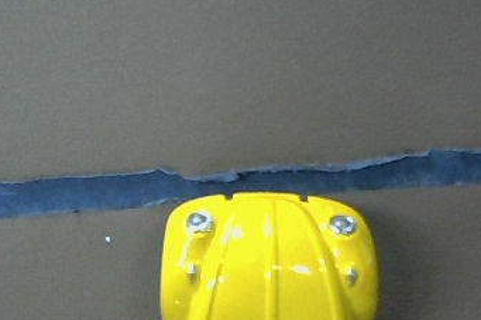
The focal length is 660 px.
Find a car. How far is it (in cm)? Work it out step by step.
Position in the image: (270, 274)
Opposite edges: (161, 311), (375, 311)
Size in pixels = 375 - 161 = 214 px
Actual size: about 4.6 cm
Distance from the camera = focal length * actual size / size in pixels = 660 * 4.6 / 214 = 14.2 cm
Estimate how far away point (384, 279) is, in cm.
16.8
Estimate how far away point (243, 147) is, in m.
0.17
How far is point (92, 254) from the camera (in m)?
0.17
